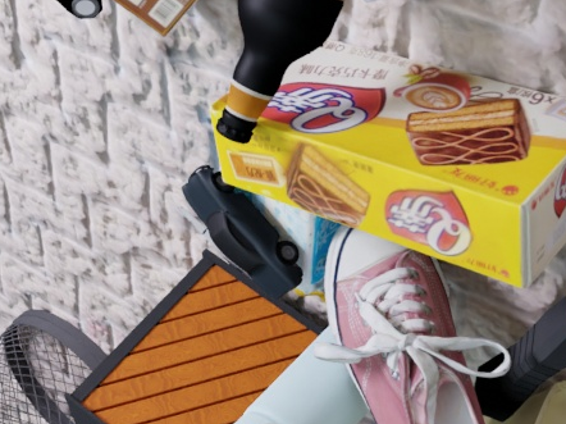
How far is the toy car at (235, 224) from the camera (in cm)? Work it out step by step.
Endpoints: (188, 178), (297, 286)
Physical size ≈ 11.1 cm
Size in pixels = √((297 - 188)² + (286 - 178)²) = 153 px
Focal length ≈ 1180 px
Depth = focal length × physical size / size in pixels = 1180 × 11.1 / 153 = 85.6 cm
